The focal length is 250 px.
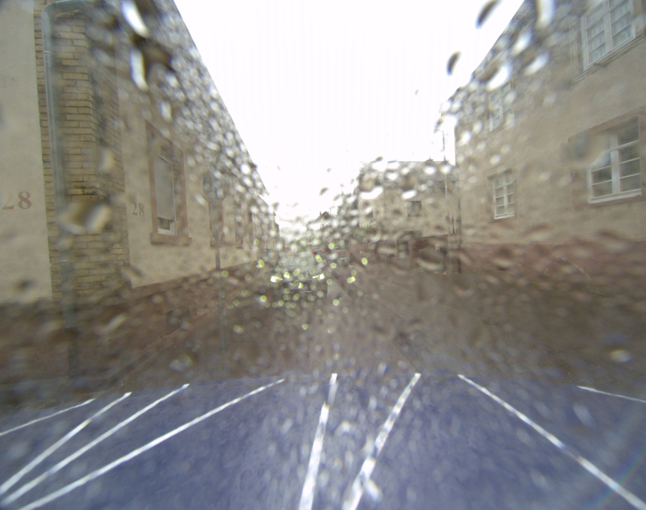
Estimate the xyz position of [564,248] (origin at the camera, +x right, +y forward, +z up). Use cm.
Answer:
(591, 572, 16)

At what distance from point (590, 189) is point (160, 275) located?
30.0 ft

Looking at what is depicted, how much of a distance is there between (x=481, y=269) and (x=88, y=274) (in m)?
10.2

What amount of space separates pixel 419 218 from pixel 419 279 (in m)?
11.8

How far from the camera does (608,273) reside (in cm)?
488

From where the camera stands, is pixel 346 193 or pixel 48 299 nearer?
pixel 48 299

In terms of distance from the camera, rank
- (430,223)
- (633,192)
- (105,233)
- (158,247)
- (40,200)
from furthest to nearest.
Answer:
(430,223), (633,192), (158,247), (105,233), (40,200)

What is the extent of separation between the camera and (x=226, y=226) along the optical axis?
8826mm

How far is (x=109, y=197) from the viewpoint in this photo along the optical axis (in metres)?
3.38

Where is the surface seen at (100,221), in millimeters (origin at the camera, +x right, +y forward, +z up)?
(-2733, 3197, 417)

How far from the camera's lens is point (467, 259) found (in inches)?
372

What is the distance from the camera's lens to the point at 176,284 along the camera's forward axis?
5072 mm

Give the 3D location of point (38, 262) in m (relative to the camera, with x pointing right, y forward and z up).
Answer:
(-3.23, 2.99, -0.08)

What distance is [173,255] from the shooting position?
5.02m

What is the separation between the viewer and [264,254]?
21.8m

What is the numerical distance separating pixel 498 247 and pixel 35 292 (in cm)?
1031

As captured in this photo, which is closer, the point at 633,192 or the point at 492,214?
the point at 633,192

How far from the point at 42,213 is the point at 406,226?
20.5 m

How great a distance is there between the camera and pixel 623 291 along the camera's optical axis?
4642mm

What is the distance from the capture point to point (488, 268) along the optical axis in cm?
836

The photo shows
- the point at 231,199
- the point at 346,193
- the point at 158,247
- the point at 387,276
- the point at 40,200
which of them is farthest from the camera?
the point at 346,193

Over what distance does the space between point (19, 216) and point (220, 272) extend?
15.9 feet

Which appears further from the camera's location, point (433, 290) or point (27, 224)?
point (433, 290)
